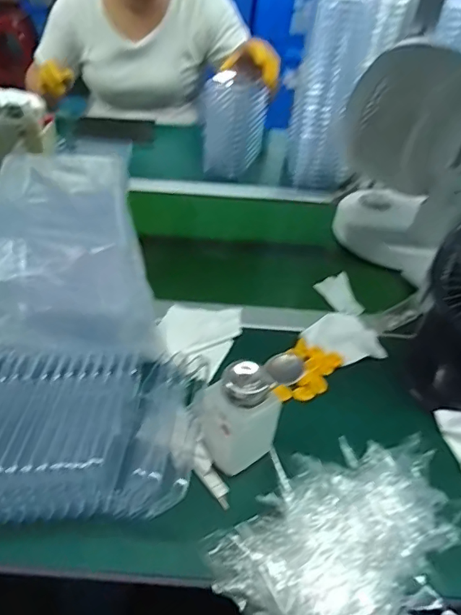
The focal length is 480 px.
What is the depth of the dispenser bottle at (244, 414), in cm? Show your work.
Opposite edges: (282, 353), (228, 476)
Real size ≈ 12.2 cm
Size in pixels = sqrt((282 - 228)^2 + (476 - 353)^2) = 134 px
Distance = focal length * real size / size in pixels = 480 * 12.2 / 134 = 43.7 cm
